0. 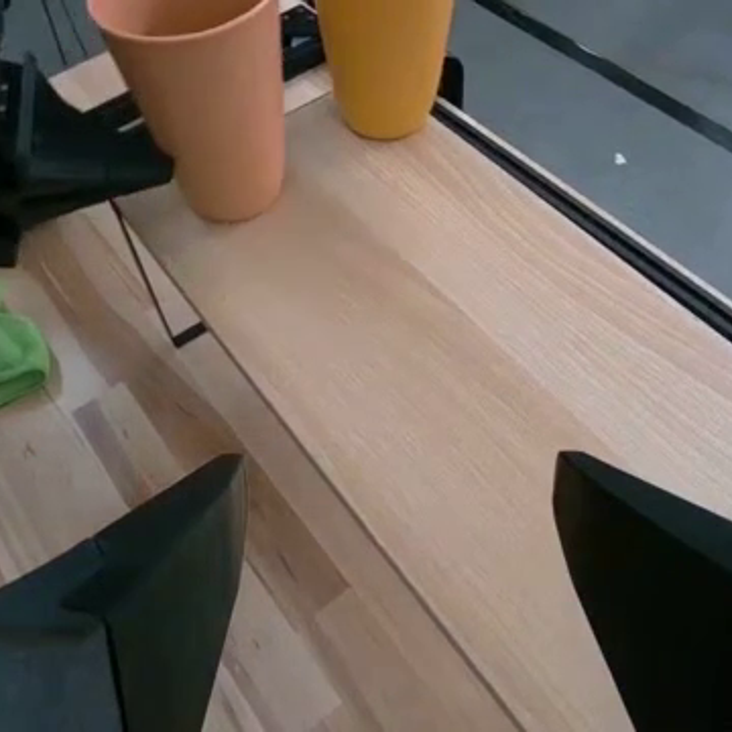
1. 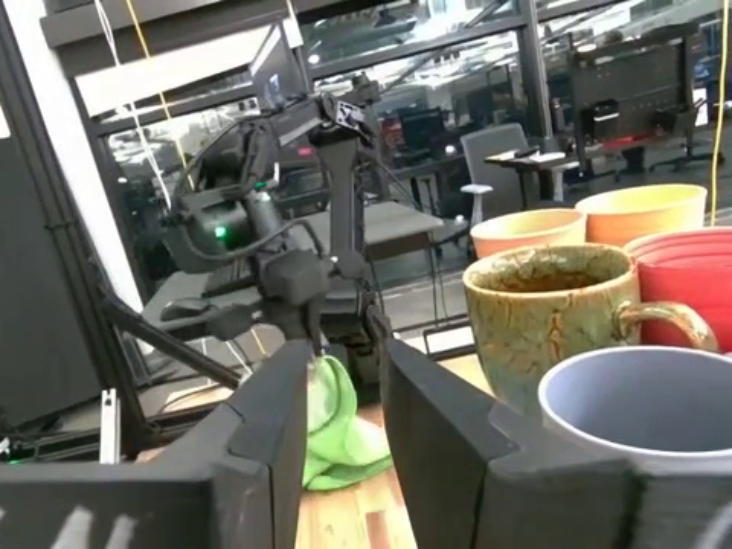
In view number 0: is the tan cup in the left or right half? left
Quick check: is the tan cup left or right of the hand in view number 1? right
